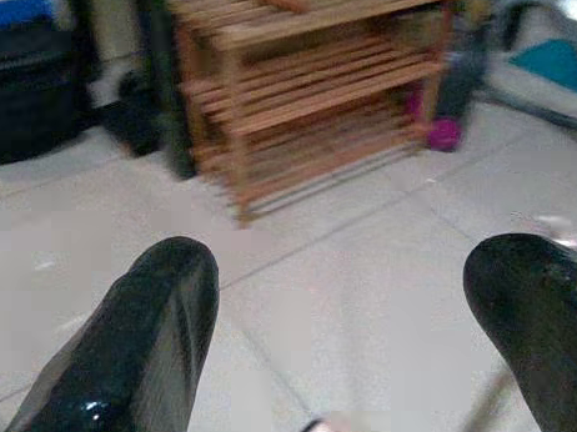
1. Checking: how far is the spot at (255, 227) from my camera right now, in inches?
45 in.
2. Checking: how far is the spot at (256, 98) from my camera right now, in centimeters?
105 cm.
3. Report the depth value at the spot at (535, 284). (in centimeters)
8 cm.
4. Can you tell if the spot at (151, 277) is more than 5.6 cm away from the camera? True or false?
True.
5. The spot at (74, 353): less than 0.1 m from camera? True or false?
True.
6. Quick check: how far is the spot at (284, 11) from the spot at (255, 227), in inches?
18 in.
